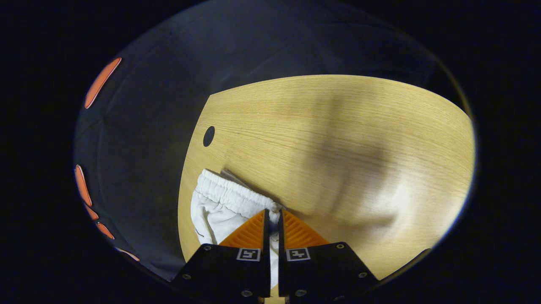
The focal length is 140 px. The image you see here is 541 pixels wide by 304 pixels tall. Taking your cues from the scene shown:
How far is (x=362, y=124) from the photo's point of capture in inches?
4.09

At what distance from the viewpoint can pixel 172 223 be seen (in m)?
0.358

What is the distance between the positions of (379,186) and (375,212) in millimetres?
26

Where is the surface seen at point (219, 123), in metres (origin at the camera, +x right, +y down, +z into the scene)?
(-0.110, -0.077, 0.269)

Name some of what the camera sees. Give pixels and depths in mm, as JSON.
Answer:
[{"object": "elastic waistband", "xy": [228, 192], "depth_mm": 165}, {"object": "table", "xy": [338, 139], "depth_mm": 118}]

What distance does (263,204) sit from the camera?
5.62 inches

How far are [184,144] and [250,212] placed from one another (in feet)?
1.140

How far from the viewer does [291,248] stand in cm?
7.0

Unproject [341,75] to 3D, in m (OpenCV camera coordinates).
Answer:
(0.086, -0.112, 0.123)

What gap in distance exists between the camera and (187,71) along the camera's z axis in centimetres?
25.5

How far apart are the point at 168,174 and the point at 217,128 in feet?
0.835

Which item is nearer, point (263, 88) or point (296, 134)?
point (296, 134)

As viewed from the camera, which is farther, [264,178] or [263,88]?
[263,88]

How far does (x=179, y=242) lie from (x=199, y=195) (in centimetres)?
53.8

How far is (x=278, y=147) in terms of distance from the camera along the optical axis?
16.0 centimetres

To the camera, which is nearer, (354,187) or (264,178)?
(354,187)

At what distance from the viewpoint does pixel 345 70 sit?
1.367 feet

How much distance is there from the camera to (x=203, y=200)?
0.574 feet
